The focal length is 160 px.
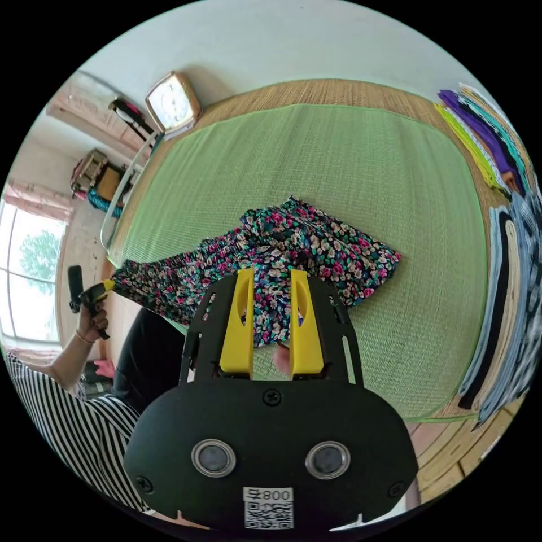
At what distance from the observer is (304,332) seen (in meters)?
0.074

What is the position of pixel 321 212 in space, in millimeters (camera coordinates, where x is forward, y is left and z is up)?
(211, -71, 91)

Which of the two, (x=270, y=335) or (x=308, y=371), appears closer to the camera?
(x=308, y=371)

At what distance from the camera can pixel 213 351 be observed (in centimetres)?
6.3

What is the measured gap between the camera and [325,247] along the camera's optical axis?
0.191 metres

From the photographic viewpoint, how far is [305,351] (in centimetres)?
6.6

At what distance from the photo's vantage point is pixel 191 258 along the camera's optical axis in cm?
29.0

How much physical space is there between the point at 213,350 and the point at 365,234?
21.3 centimetres

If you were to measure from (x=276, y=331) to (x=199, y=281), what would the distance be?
0.171 metres

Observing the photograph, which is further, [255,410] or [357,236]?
[357,236]

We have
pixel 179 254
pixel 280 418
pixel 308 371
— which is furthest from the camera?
pixel 179 254

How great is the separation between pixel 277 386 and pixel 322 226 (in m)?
0.202

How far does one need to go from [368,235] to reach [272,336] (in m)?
0.191

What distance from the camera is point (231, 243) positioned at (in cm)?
25.5

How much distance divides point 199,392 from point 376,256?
216 mm

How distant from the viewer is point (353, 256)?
17.9 cm

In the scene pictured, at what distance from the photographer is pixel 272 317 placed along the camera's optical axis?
0.209 metres

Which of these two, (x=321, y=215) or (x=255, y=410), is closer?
(x=255, y=410)

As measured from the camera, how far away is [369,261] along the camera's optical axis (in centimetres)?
17.7

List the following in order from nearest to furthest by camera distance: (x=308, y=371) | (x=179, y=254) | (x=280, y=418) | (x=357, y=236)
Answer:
(x=280, y=418)
(x=308, y=371)
(x=357, y=236)
(x=179, y=254)

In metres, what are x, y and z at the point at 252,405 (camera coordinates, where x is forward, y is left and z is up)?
(0.042, 0.006, -0.042)

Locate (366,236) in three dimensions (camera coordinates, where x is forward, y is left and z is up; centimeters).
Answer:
(18.5, -12.4, 5.3)
